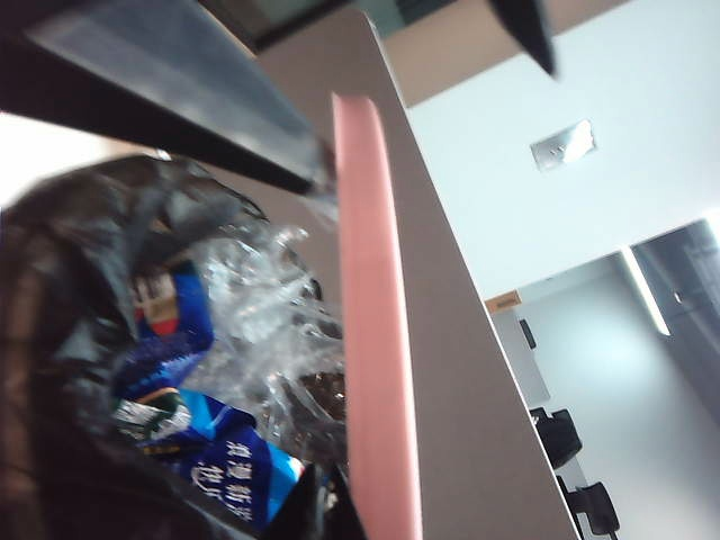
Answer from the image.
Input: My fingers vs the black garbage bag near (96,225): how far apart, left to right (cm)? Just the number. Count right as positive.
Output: -7.7
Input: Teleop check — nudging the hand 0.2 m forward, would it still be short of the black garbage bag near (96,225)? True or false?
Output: False
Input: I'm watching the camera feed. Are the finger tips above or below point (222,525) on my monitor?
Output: Above
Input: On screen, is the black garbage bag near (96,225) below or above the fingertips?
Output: Above
